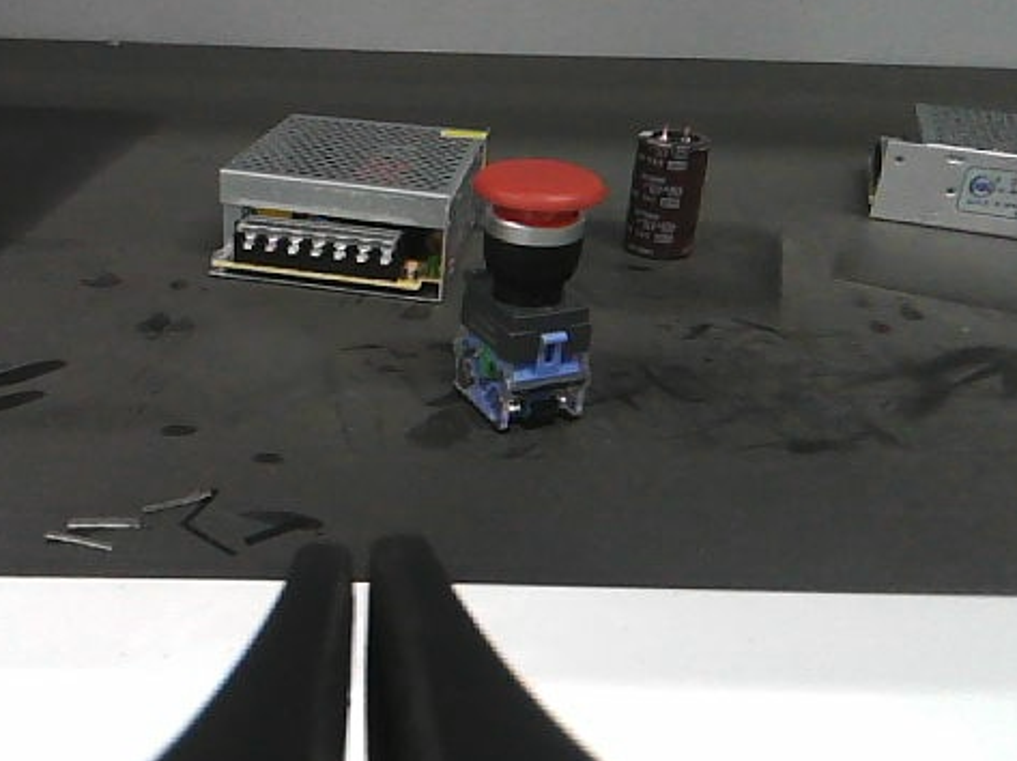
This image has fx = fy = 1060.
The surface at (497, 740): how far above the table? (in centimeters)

approx. 10.8 cm

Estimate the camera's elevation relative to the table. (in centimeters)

approx. 16.5 cm

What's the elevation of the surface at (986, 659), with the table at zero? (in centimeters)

approx. 2.1 cm

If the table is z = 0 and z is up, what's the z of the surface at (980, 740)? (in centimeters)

approx. 1.9 cm

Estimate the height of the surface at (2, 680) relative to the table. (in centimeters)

approx. 1.9 cm

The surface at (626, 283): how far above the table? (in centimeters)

approx. 0.0 cm

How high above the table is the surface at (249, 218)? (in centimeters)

approx. 2.3 cm

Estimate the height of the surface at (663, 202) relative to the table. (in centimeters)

approx. 2.5 cm

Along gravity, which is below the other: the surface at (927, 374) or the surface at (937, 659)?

the surface at (927, 374)

